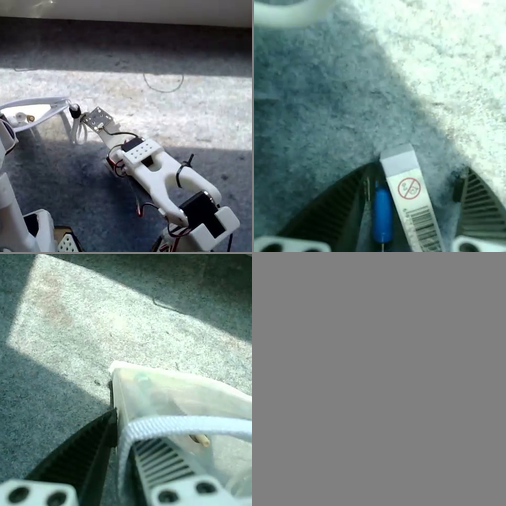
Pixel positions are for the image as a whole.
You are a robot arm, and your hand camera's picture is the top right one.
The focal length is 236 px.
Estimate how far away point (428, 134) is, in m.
0.12
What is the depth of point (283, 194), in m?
0.12
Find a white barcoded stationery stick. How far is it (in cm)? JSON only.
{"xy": [405, 181], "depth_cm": 10.2}
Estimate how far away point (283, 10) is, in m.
0.10
